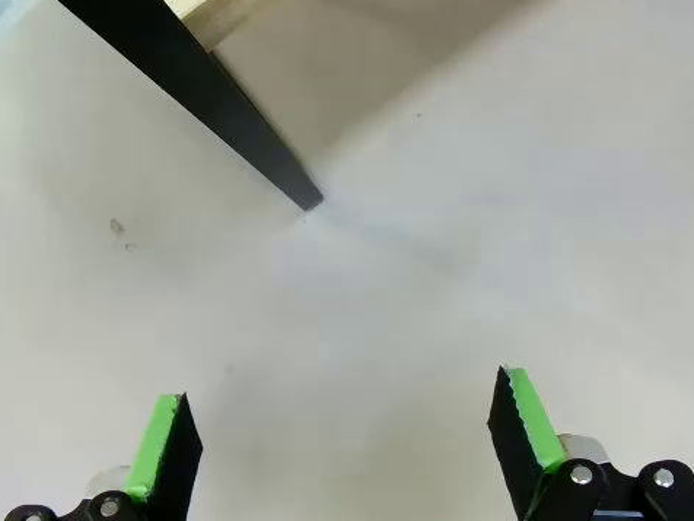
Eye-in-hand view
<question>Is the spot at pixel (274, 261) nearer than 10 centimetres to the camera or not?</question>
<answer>no</answer>
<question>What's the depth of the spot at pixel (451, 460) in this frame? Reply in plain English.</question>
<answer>I'd say 23.3 centimetres.</answer>
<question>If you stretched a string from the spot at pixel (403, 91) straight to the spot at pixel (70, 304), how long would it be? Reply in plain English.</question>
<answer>Approximately 20.7 centimetres.</answer>
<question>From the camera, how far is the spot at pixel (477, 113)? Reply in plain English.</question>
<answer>24.8 centimetres from the camera.</answer>
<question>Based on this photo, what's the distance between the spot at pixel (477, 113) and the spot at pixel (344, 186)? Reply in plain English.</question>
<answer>roughly 7.5 centimetres</answer>
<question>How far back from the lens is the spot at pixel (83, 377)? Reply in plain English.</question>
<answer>25.2 centimetres from the camera.</answer>
